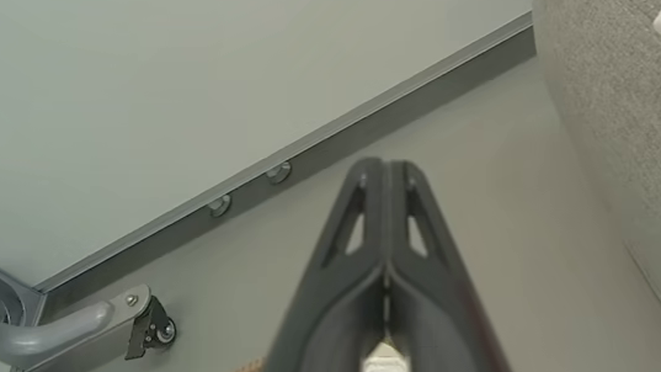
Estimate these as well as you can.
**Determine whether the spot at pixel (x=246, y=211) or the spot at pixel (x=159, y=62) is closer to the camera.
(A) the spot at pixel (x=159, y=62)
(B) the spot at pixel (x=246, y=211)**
A

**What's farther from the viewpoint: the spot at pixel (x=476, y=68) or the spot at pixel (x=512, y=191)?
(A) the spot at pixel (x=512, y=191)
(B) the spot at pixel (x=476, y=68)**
B

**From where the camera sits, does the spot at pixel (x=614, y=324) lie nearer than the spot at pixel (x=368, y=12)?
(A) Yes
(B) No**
A

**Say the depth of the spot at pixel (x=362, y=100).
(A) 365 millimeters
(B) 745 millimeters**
B

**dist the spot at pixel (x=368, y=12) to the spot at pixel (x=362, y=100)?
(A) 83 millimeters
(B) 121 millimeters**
B

